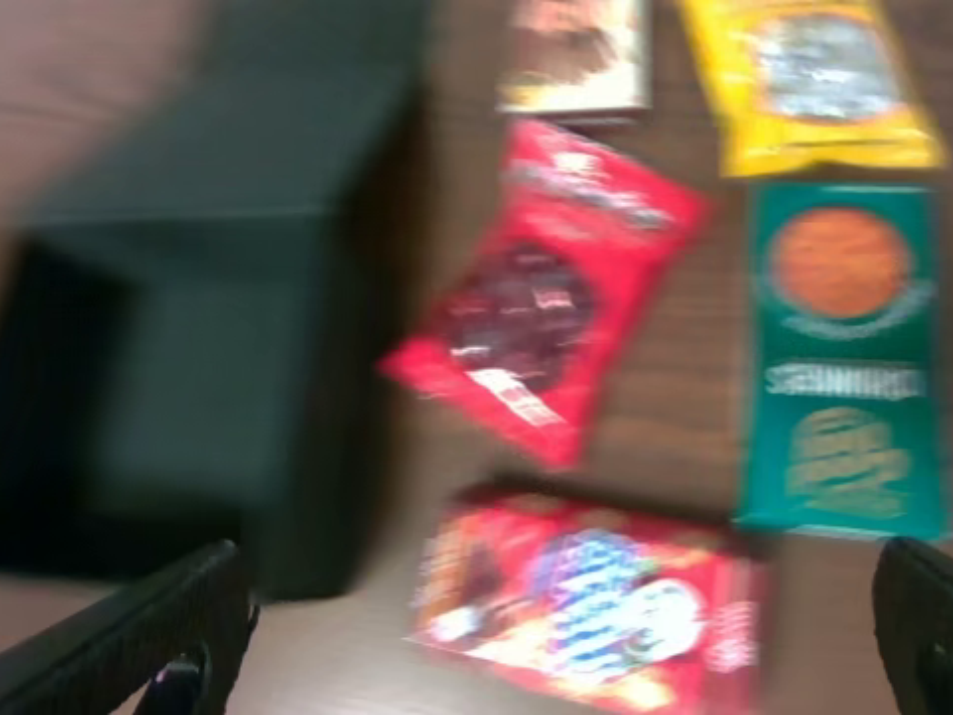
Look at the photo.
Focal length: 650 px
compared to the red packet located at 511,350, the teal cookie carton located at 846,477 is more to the right in this shot.
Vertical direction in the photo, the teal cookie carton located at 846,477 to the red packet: up.
